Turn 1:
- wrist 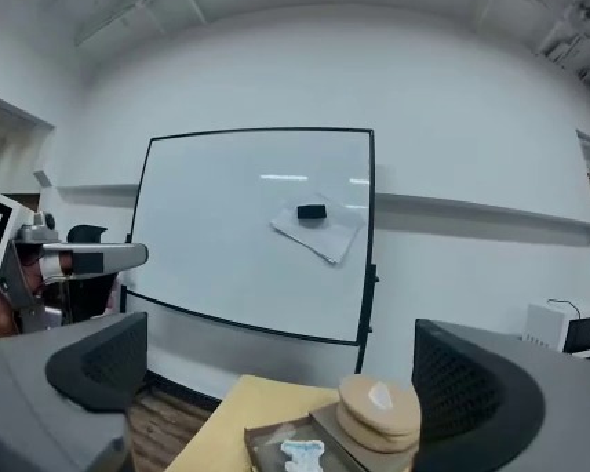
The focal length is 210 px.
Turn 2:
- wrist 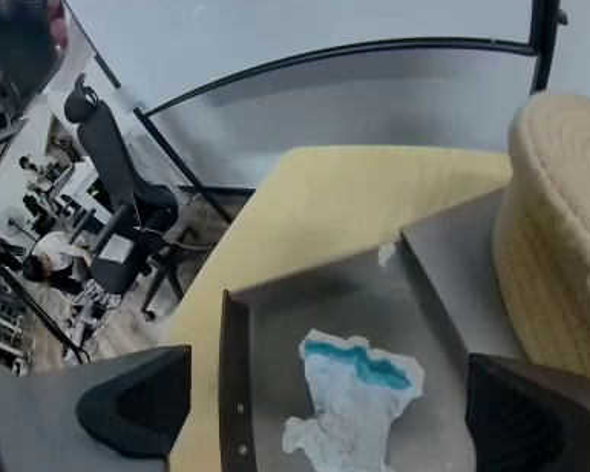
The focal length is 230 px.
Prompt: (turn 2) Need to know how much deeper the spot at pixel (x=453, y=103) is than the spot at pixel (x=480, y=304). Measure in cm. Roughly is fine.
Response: around 43 cm

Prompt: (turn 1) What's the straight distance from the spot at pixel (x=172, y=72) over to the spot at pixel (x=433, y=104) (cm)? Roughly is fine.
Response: around 193 cm

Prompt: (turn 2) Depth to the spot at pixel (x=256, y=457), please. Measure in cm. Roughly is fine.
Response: around 15 cm

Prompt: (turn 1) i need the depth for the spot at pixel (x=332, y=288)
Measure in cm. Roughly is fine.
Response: around 81 cm

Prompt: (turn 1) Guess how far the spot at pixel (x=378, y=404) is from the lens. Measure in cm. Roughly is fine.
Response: around 39 cm

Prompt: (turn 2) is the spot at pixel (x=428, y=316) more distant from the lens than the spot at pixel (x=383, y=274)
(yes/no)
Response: no

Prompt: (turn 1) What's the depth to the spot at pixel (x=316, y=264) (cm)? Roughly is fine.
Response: around 83 cm

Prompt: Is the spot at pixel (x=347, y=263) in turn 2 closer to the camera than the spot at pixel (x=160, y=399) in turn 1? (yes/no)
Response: yes

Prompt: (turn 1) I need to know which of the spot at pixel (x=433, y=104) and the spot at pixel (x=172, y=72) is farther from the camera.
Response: the spot at pixel (x=172, y=72)

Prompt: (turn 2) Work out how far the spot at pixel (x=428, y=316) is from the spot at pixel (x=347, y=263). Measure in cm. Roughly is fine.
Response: around 8 cm

